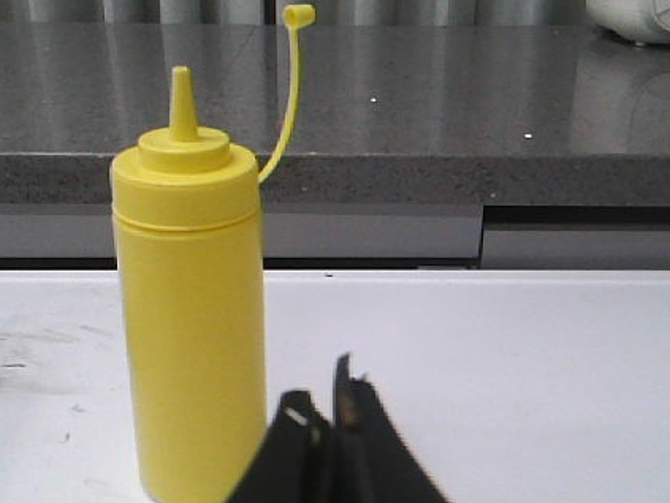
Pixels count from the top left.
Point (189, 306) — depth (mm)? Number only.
324

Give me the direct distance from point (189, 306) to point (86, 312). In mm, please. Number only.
247

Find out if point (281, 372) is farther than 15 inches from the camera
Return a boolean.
True

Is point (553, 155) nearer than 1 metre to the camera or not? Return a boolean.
True

